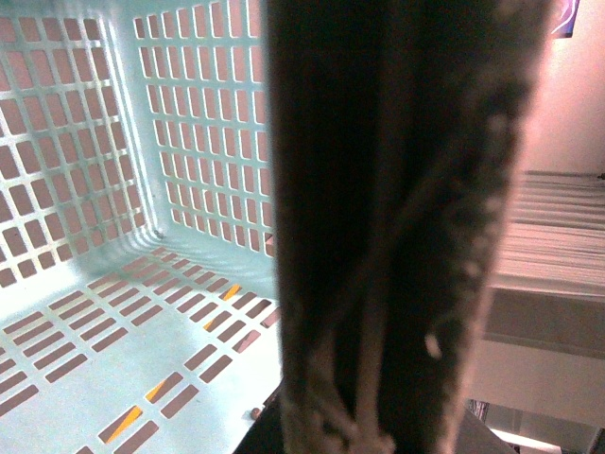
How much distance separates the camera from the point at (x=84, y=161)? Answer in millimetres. Around 304 mm.
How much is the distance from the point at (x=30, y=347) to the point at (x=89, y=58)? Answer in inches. Estimated: 8.5 in.
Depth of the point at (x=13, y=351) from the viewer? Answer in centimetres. Estimated at 25.8 cm.
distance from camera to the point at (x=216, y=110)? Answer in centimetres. Somewhere near 28.7 cm.
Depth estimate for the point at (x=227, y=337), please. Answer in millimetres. Looks like 273 mm.
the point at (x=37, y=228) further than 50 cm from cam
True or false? false
